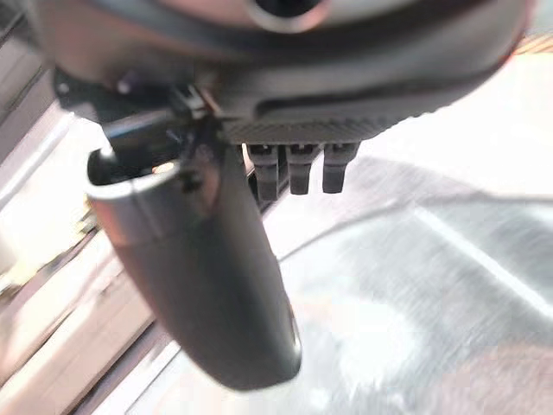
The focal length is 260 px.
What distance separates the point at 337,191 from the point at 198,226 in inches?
3.98

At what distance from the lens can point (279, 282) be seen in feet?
0.31

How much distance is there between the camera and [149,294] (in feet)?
0.23

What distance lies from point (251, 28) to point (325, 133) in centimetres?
3.6

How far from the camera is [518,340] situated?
0.724 ft

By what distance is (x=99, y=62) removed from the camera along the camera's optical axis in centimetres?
4.7

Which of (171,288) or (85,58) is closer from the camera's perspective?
(85,58)

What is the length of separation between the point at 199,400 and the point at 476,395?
25.2 cm

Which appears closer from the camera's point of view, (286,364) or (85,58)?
(85,58)

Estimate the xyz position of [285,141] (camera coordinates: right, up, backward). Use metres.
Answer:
(0.003, 0.022, -0.077)

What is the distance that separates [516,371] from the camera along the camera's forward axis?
0.21 metres

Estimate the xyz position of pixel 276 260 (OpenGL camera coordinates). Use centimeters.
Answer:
(0.1, -1.7, -9.7)

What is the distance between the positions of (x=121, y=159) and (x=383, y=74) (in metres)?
0.06

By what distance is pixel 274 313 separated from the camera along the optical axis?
0.299 ft

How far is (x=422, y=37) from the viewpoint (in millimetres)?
45

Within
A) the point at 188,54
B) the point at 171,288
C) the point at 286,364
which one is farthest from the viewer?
the point at 286,364

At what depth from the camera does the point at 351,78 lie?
51 mm

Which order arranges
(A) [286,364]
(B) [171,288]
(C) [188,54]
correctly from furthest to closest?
(A) [286,364], (B) [171,288], (C) [188,54]

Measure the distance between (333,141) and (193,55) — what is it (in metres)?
0.05

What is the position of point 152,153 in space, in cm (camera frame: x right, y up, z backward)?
(-2.8, 1.4, -6.0)

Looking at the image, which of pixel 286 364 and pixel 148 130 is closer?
pixel 148 130

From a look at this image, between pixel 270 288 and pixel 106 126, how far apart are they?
0.06 meters

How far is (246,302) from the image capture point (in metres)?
0.08
